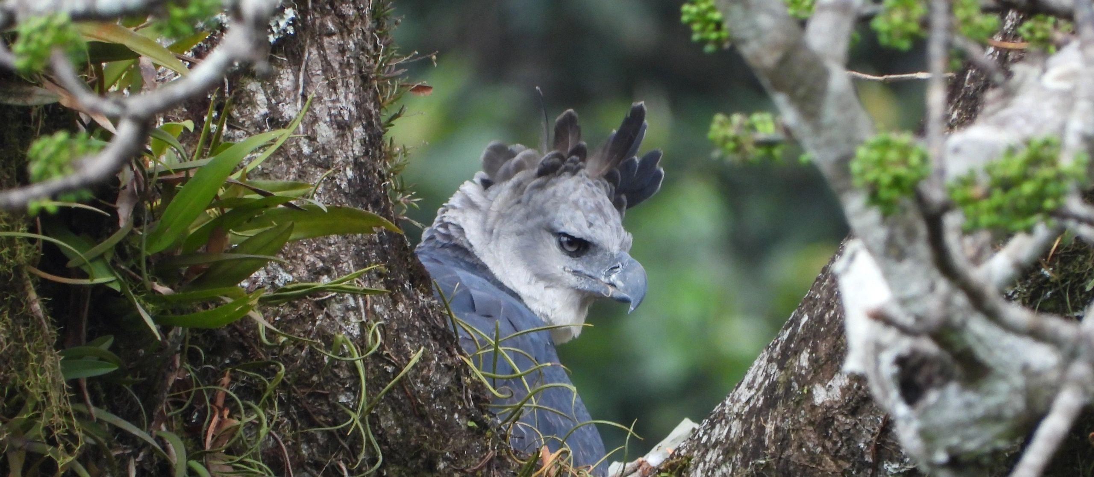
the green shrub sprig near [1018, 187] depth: 998 millimeters.
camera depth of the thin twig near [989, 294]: 1058 millimeters.
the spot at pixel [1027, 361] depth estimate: 1099 millimeters.
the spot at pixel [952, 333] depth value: 1079 millimeters.
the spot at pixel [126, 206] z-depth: 1530 millimeters.
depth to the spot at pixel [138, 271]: 1544 millimeters.
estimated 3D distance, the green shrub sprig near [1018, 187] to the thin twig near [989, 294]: 93 millimeters.
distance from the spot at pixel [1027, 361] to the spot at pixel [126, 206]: 870 millimeters.
